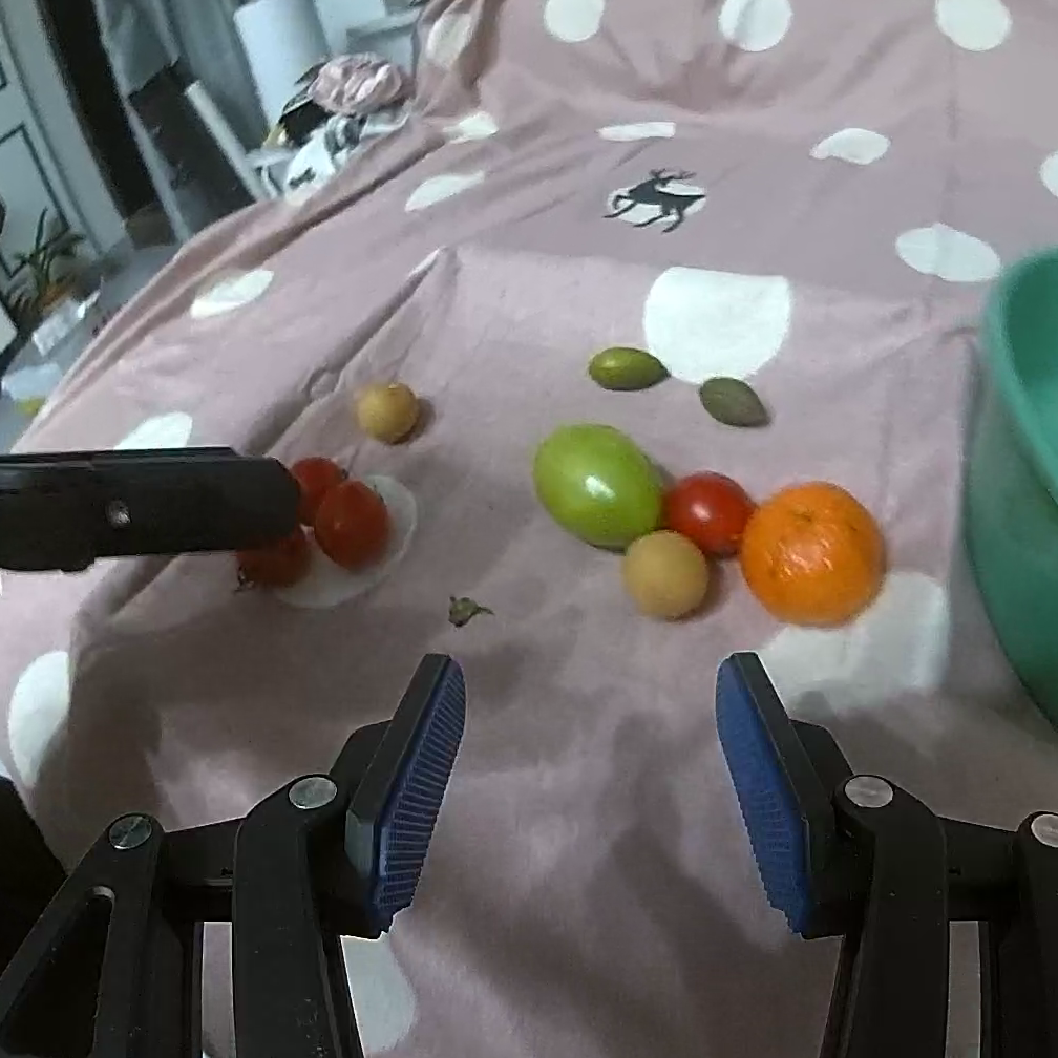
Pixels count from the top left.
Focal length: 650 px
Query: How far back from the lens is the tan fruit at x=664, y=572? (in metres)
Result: The tan fruit at x=664, y=572 sits about 0.196 metres away.
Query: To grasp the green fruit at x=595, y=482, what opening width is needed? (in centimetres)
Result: About 4.9 centimetres.
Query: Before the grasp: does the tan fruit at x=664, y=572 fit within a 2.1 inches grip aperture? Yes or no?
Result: Yes.
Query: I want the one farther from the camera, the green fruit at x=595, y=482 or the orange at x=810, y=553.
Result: My answer is the green fruit.
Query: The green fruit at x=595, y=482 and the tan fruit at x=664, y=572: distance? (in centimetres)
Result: The distance is about 3.8 centimetres.
